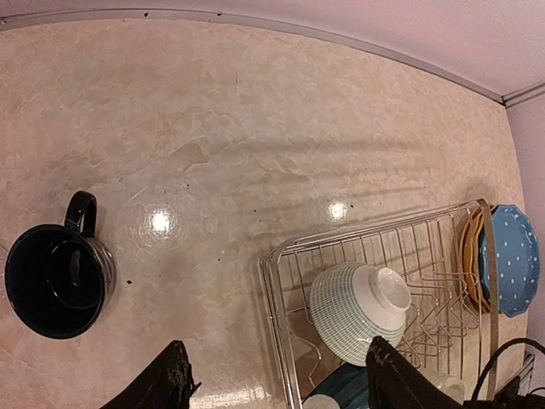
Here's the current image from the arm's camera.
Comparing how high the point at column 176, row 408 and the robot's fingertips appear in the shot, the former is lower.
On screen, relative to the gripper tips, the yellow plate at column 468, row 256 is higher.
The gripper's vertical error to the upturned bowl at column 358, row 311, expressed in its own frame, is 10 centimetres down.
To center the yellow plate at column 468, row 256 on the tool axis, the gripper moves 31 centimetres to the right and 16 centimetres down.
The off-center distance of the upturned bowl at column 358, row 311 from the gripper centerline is 7 centimetres to the right.
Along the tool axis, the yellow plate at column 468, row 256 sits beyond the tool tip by 26 centimetres.
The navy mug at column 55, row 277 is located 27 centimetres from the end effector's fingertips.
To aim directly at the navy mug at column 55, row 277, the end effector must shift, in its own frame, down.
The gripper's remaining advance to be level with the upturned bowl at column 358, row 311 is 11 centimetres.
